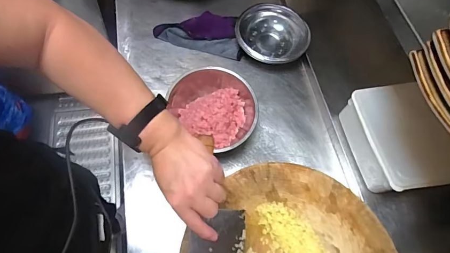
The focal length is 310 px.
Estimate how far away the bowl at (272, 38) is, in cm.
78.4
